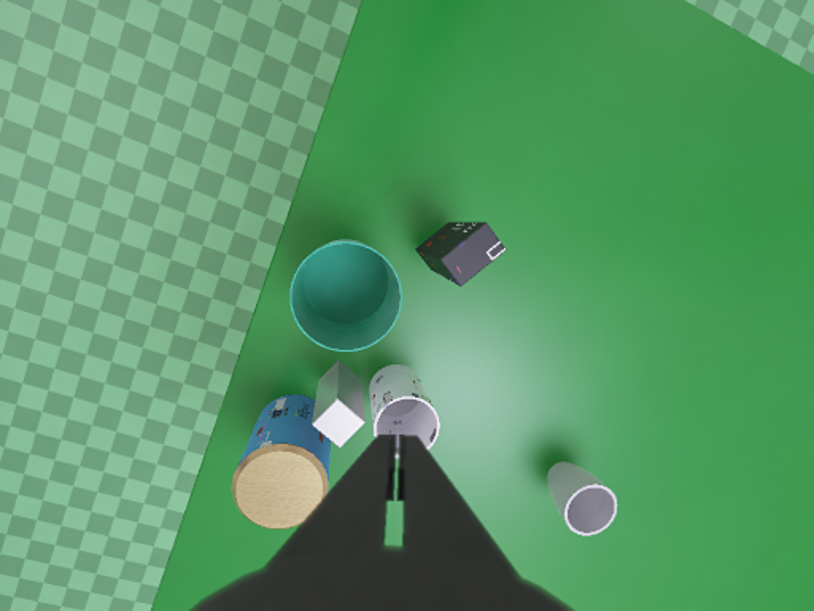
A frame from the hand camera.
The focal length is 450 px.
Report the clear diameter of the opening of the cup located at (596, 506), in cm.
5.0 cm
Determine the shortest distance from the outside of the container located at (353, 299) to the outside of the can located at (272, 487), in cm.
7.7 cm
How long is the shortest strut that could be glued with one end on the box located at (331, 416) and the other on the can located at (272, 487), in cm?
1.6 cm
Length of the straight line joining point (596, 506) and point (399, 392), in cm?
26.5 cm
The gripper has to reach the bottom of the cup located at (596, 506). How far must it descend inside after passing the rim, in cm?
5.5 cm
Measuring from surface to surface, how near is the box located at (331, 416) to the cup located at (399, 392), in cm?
1.0 cm
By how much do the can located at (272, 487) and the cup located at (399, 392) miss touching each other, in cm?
4.4 cm
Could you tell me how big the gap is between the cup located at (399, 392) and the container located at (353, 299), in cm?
5.1 cm
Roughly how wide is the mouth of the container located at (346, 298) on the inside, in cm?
8.4 cm
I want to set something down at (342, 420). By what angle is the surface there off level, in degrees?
0°
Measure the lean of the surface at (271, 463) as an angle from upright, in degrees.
90°
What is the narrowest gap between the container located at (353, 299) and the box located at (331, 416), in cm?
3.4 cm
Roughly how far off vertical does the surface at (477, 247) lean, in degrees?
90°
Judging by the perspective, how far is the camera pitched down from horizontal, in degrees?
77°
